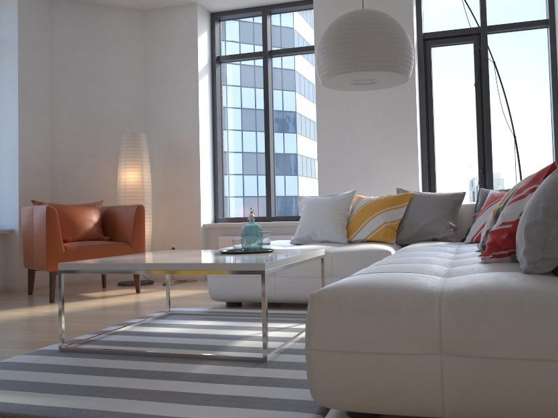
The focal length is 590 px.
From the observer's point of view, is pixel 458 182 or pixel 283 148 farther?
pixel 283 148

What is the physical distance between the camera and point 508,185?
5.83 m

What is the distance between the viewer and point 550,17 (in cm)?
560

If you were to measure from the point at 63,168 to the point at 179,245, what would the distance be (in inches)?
57.0

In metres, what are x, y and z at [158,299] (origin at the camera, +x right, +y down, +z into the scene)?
(-0.99, 0.74, 4.91)

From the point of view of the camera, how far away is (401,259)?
2811 millimetres

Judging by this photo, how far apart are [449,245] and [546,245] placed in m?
2.01

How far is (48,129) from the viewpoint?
20.1 feet

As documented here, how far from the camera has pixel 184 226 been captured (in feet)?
21.1

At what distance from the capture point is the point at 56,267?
15.9ft

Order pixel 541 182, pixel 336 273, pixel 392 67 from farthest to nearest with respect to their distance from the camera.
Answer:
1. pixel 336 273
2. pixel 392 67
3. pixel 541 182

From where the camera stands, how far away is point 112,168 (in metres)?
6.41

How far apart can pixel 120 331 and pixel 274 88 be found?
12.7ft

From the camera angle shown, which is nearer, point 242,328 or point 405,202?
point 242,328

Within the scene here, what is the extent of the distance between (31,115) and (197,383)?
14.6 feet

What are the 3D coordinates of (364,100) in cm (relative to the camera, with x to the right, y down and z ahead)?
(85, -107, 582)

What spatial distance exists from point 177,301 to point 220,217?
6.77 feet

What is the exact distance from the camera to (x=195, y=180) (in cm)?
639

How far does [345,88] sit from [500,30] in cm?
286

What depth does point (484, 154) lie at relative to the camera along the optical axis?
19.3 feet

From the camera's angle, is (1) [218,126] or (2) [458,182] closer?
(2) [458,182]

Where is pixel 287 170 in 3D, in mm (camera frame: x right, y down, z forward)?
(93, -430, 6555)

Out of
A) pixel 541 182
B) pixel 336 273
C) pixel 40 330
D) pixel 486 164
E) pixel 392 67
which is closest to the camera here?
pixel 541 182
